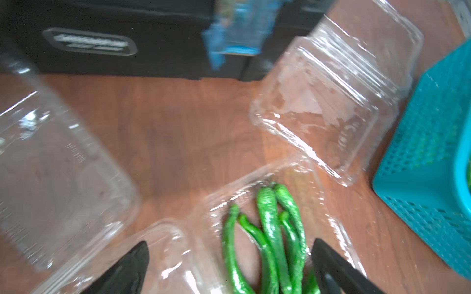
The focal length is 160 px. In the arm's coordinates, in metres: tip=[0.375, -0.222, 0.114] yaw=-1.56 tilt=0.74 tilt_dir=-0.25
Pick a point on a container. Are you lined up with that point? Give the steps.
Container: at (69, 201)
Spot straight below the gripper: (214, 218)
Error right in the picture ≈ -0.140 m
Error up in the picture ≈ 0.020 m
Picture right, in the arm's axes = (cos(yaw), sin(yaw)) = (cos(-1.56), sin(-1.56)) = (0.011, -1.000)
Picture up, in the arm's axes = (-sin(yaw), cos(yaw)) = (1.000, 0.011)
Move = error right · picture right + error up · picture up = -0.140 · (0.011, -1.000) + 0.020 · (1.000, 0.011) = (0.018, 0.140) m
Goal = tip + move = (0.375, -0.222) + (0.018, 0.140) = (0.393, -0.082) m
Length of the move = √(0.018² + 0.140²) = 0.141 m
Lined up (within 0.02 m)? 0.141 ≥ 0.02, so no
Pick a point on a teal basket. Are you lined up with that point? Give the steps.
Teal basket: at (419, 181)
Spot straight below the gripper: (214, 218)
Error right in the picture ≈ 0.218 m
Error up in the picture ≈ 0.037 m
Picture right, in the arm's axes = (cos(yaw), sin(yaw)) = (cos(-1.56), sin(-1.56)) = (0.011, -1.000)
Picture up, in the arm's axes = (-sin(yaw), cos(yaw)) = (1.000, 0.011)
Move = error right · picture right + error up · picture up = 0.218 · (0.011, -1.000) + 0.037 · (1.000, 0.011) = (0.039, -0.218) m
Goal = tip + move = (0.375, -0.222) + (0.039, -0.218) = (0.414, -0.440) m
Length of the move = √(0.039² + (-0.218)²) = 0.221 m
Lined up (within 0.02 m)? 0.221 ≥ 0.02, so no
